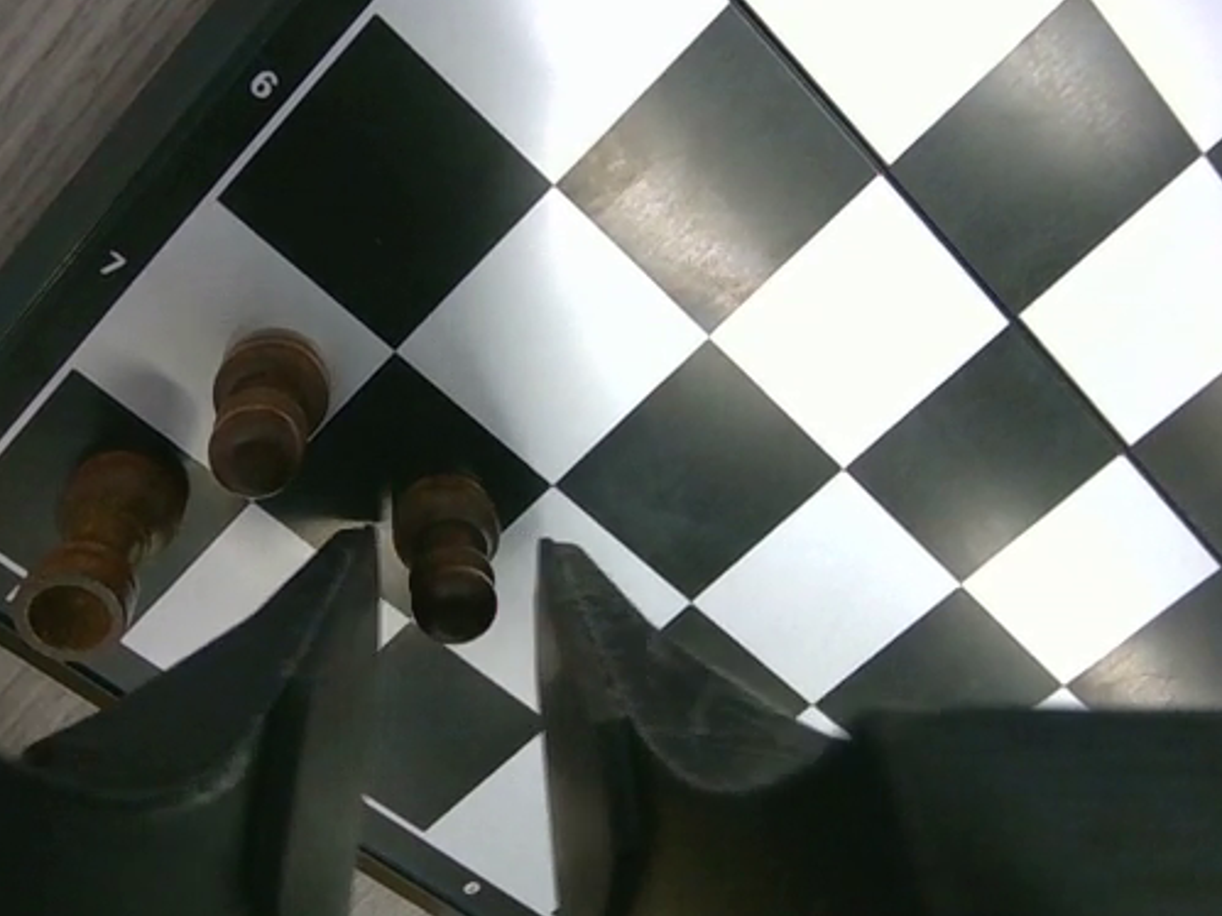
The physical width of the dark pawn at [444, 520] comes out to 0.013 metres.
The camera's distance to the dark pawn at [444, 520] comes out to 0.149 metres.
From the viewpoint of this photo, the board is 0.145 metres away.
